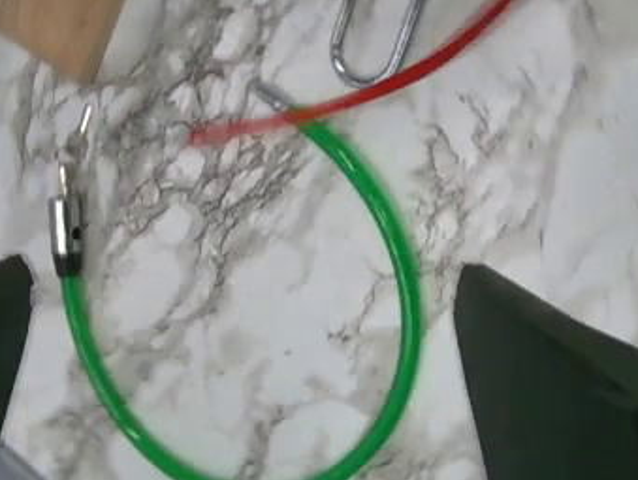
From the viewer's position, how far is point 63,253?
0.518m

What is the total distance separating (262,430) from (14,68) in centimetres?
32.1

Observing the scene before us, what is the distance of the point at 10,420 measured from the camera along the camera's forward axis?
1.947 ft

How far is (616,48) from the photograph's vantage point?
385 millimetres

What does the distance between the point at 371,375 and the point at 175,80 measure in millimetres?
230

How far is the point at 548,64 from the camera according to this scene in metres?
0.398

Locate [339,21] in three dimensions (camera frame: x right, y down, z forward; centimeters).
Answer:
(1.2, -13.1, 43.4)

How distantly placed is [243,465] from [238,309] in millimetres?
110

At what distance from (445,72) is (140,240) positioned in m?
0.240

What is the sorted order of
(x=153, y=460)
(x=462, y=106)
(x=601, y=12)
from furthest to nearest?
(x=153, y=460) → (x=462, y=106) → (x=601, y=12)

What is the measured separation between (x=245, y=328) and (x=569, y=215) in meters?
0.217

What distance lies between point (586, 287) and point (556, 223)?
3.8cm

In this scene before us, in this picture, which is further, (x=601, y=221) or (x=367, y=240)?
(x=367, y=240)

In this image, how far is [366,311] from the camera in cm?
46.2

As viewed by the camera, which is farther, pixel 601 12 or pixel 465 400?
pixel 465 400

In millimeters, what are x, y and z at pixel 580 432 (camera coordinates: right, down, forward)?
(32, 23, 93)

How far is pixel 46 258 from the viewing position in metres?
0.552

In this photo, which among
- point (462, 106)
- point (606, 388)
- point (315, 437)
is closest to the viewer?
point (606, 388)

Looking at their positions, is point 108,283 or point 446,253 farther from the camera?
point 108,283

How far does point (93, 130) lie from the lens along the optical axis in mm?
516

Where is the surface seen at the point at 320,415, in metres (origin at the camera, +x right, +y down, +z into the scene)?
(0.001, 0.112, 0.485)

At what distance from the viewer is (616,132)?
1.287 ft

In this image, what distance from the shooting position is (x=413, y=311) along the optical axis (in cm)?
44.1
